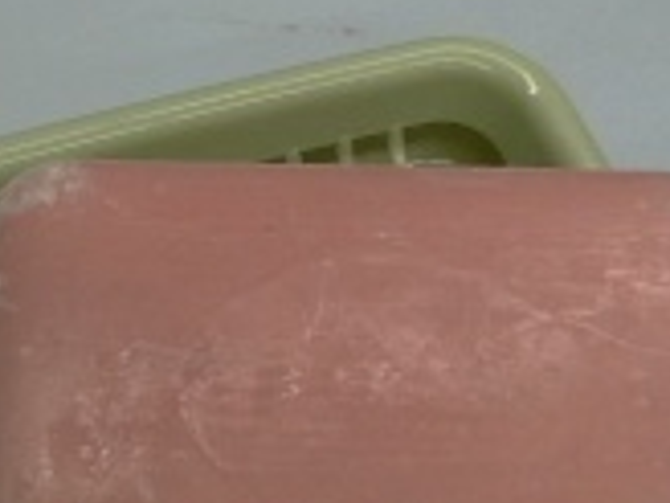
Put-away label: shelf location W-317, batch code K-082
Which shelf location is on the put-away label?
W-317
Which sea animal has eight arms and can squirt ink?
An octopus
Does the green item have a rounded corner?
Yes, it does
How far back from the lens is the point located at (390,460) (inches)? Round it.
3 inches.
Estimate the camera's range to the spot at (320,263). Measure in inches. Round it.
3 inches.
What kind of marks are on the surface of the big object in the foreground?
Pale, whitish scuffs and scratches
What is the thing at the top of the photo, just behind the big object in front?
A green plastic basket or tray
